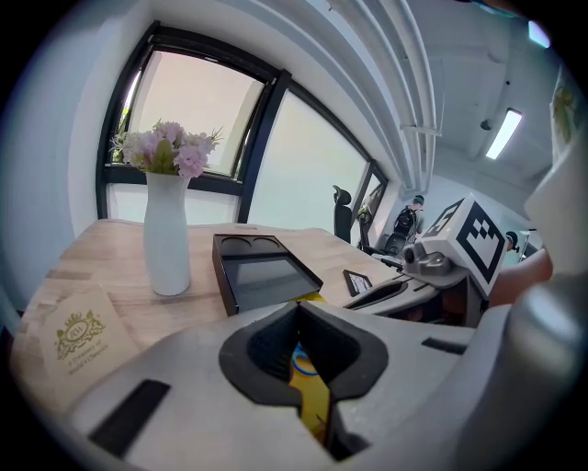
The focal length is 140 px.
(1) Now determine: the spot at x=365, y=141 or the spot at x=406, y=171, which is farther from the camera?
(A) the spot at x=365, y=141 (B) the spot at x=406, y=171
Solution: (B) the spot at x=406, y=171
(2) camera-to-spot at x=365, y=234 minus camera-to-spot at x=294, y=160?
(A) 8.2 in (B) 16.1 in
Solution: (B) 16.1 in
(3) I'm wondering how far the spot at x=204, y=165 is from the spot at x=294, y=160.
(A) 16.9 in (B) 43.1 in (C) 27.0 in
Solution: (B) 43.1 in
(4) Taking depth into account, what's the distance between the spot at x=195, y=242 and the spot at x=365, y=141?
(A) 73.3 in (B) 110.1 in (C) 165.3 in
Solution: (A) 73.3 in
(5) Is the spot at x=195, y=242 in front of the spot at x=204, y=165, as seen from the camera?
(A) No (B) Yes
Solution: (A) No
(6) how far apart the spot at x=406, y=171 and the spot at x=365, y=234
(A) 71.7 in (B) 44.5 in
Solution: (A) 71.7 in
